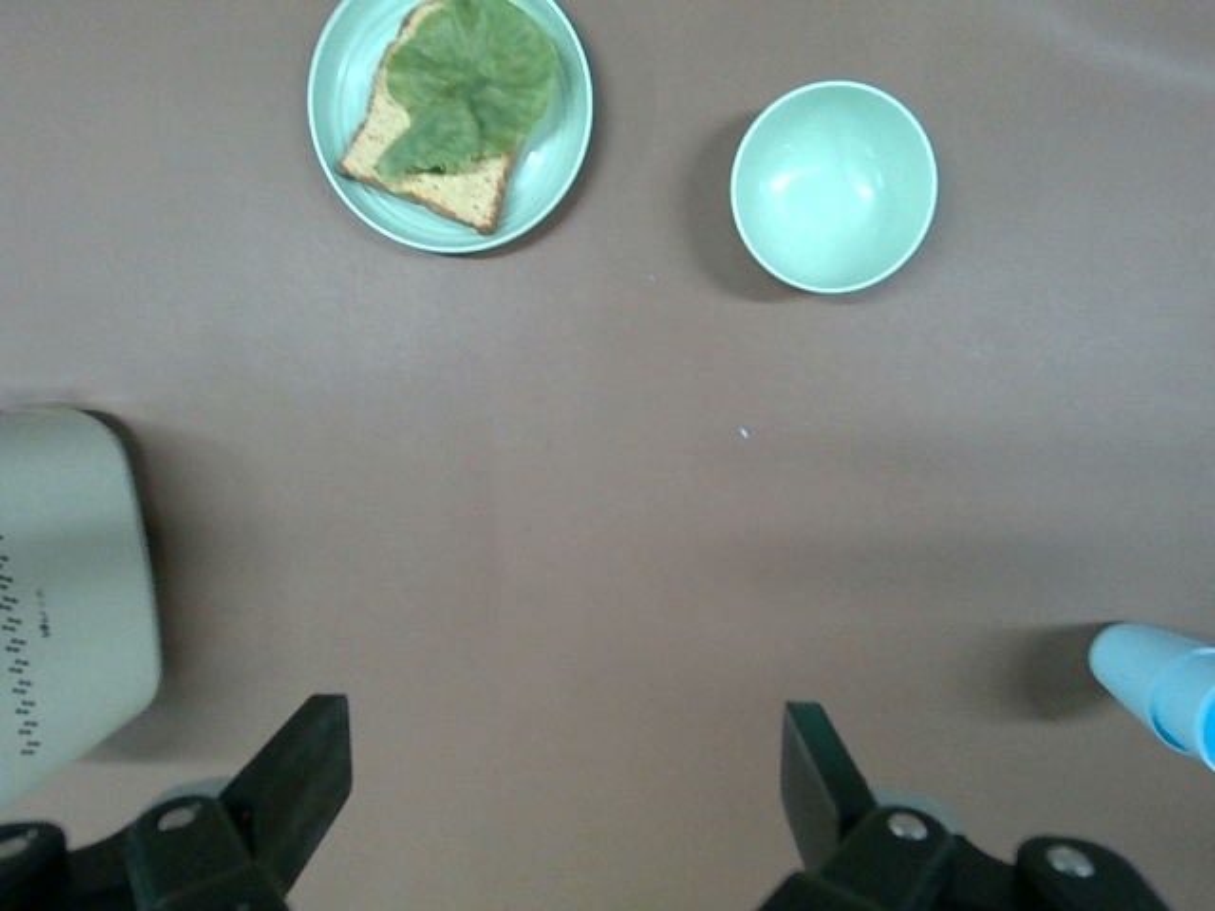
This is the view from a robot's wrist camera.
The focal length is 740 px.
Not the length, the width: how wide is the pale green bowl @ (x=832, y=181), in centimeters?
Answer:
Approx. 13.4 cm.
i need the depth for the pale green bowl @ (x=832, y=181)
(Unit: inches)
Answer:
Approx. 20.5 in.
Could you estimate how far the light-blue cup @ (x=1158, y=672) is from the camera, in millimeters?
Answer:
Approx. 512 mm.
